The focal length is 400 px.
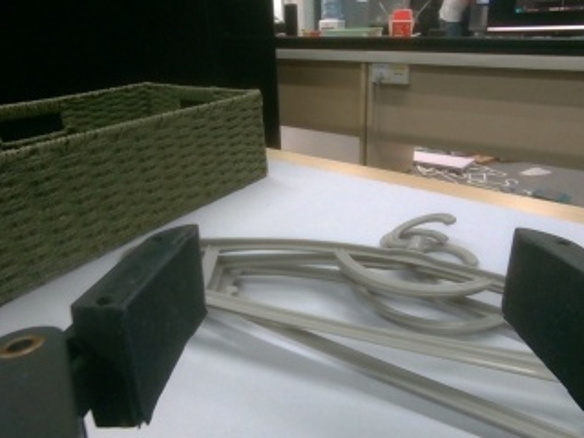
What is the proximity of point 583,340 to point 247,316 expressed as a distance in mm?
228

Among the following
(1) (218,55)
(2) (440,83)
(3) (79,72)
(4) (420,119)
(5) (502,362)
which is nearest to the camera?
(5) (502,362)

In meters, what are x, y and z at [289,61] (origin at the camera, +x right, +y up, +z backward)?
(-0.010, 0.787, -1.979)

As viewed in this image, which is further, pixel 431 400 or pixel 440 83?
pixel 440 83

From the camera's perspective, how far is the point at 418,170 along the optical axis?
7.685 ft

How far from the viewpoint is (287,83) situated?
2.043m

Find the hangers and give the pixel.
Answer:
(369, 292)

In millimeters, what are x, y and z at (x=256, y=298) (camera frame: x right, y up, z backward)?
(-29, -66, -331)

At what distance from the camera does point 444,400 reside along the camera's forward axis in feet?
0.736

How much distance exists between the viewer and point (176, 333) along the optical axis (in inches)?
3.34

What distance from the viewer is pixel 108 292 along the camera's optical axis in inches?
2.75

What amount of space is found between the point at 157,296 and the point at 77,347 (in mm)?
15

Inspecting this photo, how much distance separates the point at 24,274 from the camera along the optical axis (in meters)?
0.353

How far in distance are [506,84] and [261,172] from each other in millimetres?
1319

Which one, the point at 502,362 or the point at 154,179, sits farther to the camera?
the point at 154,179

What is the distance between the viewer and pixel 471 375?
0.799 ft

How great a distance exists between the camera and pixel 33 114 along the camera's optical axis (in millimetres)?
553

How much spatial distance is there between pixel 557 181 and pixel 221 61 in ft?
6.246
